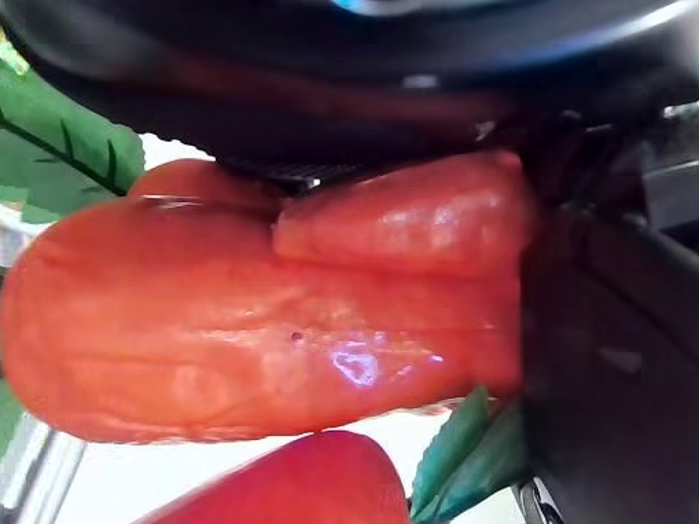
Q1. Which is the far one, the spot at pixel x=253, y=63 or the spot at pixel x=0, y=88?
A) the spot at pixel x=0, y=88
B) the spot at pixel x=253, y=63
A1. A

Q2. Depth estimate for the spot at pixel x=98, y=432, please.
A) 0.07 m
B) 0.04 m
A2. A

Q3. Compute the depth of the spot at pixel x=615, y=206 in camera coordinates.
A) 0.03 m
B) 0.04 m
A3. B

